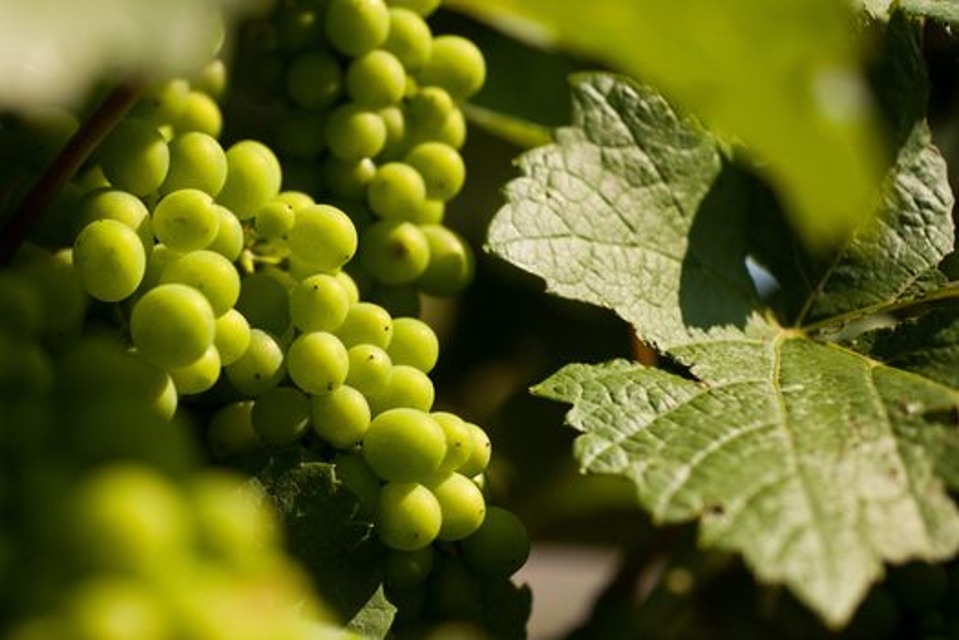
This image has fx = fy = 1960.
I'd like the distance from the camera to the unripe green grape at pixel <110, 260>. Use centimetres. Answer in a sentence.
The z-distance from the camera to the unripe green grape at pixel <110, 260> is 30.9 cm.
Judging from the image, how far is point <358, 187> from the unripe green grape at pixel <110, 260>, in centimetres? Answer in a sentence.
The straight-line distance between point <358, 187> and the unripe green grape at pixel <110, 260> is 8.4 cm.
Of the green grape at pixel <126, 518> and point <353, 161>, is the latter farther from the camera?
Yes
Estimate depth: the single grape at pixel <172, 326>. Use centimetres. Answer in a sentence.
The single grape at pixel <172, 326> lies at roughly 29.5 cm from the camera.
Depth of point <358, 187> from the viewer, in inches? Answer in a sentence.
Point <358, 187> has a depth from the camera of 15.1 in.
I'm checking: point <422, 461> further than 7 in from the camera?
Yes
